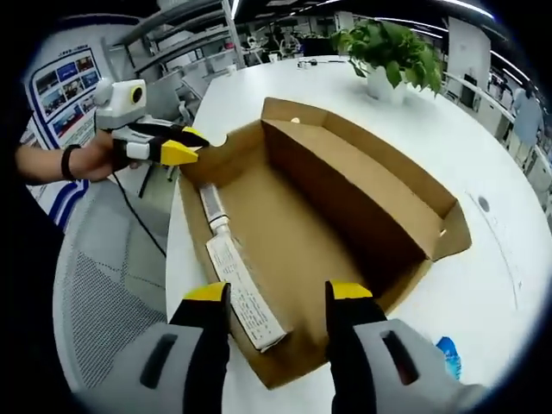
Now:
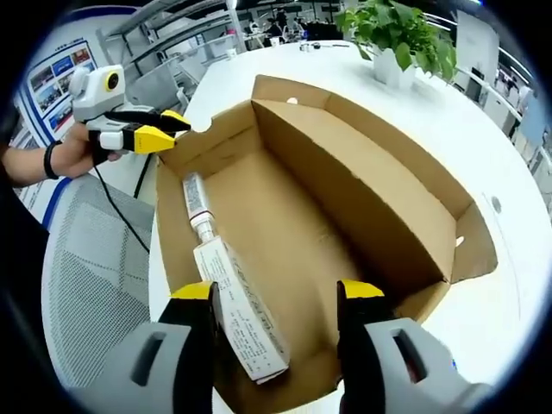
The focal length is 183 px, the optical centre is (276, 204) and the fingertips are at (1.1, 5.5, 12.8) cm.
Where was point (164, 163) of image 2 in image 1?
[183, 173]
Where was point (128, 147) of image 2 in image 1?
[154, 158]
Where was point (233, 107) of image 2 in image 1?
[246, 125]
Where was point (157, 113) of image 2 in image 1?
[178, 128]
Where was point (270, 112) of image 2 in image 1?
[278, 130]
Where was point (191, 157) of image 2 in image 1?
[207, 168]
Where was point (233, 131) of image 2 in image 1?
[245, 146]
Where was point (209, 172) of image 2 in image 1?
[223, 181]
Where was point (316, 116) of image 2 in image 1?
[316, 133]
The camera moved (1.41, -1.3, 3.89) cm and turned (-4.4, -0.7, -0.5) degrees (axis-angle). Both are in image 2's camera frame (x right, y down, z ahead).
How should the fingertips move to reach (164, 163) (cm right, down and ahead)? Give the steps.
Match in image 1: (183, 173)
Lens distortion: too large to triangulate
Estimated depth ~ 21.2 cm
Right of the camera ~ -15.5 cm
Down from the camera ~ -5.6 cm
From the fingertips = (right, down, depth) - fingertips = (-15.5, -5.6, 21.2) - (1.1, 5.5, 12.8) = (-16.6, -11.1, 8.4) cm
Between the fingers? no
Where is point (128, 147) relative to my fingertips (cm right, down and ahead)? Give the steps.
Match in image 1: (154, 158)
Lens distortion: too large to triangulate
Estimated depth ~ 14.6 cm
Right of the camera ~ -16.5 cm
Down from the camera ~ -6.3 cm
From the fingertips = (right, down, depth) - fingertips = (-16.5, -6.3, 14.6) - (1.1, 5.5, 12.8) = (-17.6, -11.8, 1.8) cm
Between the fingers? no
